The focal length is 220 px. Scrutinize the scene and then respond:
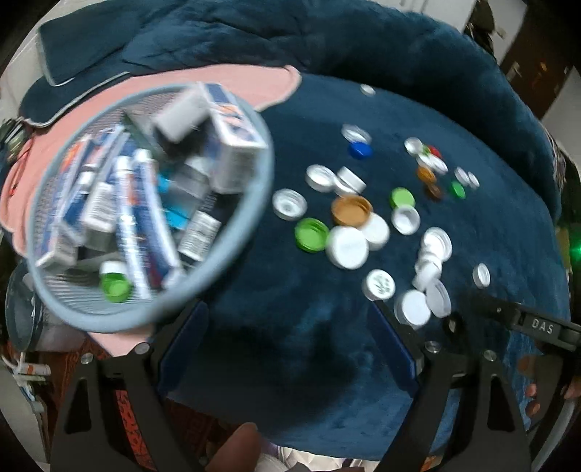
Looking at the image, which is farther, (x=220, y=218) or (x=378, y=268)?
(x=378, y=268)

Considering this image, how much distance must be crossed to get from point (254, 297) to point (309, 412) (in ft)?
0.355

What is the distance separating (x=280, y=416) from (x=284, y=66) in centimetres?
61.8

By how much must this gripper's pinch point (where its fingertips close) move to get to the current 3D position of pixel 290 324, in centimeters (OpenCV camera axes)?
(-0.1, 3.2, 4.2)

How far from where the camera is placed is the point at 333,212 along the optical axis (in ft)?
0.701

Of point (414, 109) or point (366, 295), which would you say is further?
point (414, 109)

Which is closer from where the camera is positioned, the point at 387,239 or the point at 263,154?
the point at 263,154

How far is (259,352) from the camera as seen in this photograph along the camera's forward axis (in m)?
0.159

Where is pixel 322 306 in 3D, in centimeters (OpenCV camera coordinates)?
(2.6, 5.5, 18.2)

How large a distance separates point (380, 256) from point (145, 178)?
213 mm

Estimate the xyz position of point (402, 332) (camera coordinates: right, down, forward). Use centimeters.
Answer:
(4.6, 3.8, 8.0)

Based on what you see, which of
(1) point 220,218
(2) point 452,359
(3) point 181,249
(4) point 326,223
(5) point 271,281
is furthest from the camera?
(4) point 326,223

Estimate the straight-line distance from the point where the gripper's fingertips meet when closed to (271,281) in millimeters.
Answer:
58

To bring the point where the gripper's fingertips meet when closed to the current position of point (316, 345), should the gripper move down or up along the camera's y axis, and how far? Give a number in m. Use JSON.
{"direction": "down", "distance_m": 0.049}

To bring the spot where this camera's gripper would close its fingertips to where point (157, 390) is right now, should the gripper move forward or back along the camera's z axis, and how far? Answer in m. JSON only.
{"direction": "back", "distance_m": 0.081}

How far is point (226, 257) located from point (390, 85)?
56.0cm

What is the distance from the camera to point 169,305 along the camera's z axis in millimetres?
104

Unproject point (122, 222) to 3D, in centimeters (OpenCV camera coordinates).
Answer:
(-10.1, -1.1, 10.4)

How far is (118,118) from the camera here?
6.39 inches

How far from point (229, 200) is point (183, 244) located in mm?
44

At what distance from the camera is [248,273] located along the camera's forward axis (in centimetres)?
18.6

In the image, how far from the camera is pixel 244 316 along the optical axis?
0.170 metres

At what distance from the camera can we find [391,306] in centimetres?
18.9

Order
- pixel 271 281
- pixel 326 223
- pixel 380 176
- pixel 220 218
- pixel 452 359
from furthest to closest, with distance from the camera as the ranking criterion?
1. pixel 380 176
2. pixel 326 223
3. pixel 271 281
4. pixel 220 218
5. pixel 452 359

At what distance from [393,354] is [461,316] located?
181mm

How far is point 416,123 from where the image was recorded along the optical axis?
364mm

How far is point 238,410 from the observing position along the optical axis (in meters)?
0.136
